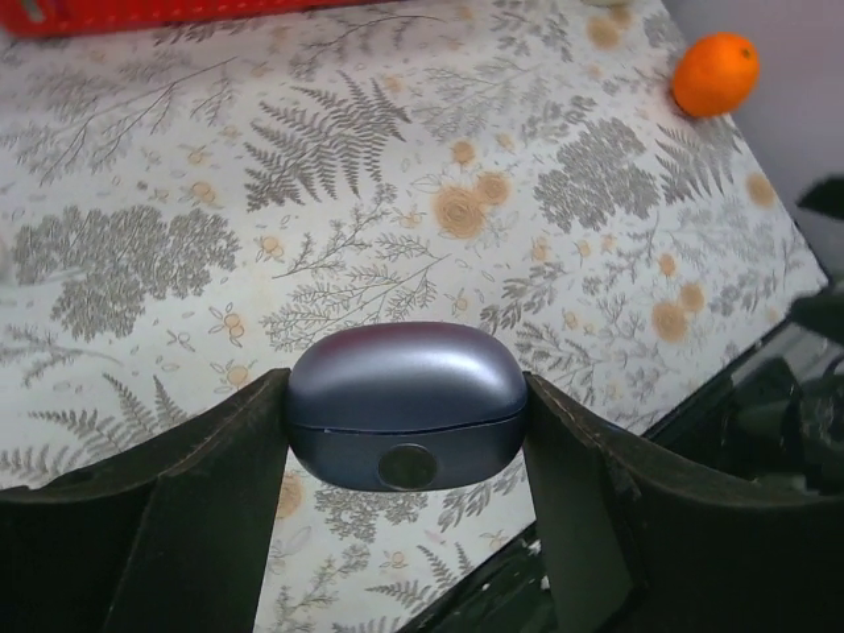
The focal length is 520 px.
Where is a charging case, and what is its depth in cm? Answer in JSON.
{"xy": [397, 405], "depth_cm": 12.2}
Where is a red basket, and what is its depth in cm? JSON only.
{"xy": [60, 23], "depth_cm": 33.4}
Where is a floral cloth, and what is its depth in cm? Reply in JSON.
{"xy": [230, 191], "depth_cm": 36.4}
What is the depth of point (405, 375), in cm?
12.2
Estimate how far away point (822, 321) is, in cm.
17.9
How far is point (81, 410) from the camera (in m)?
0.305
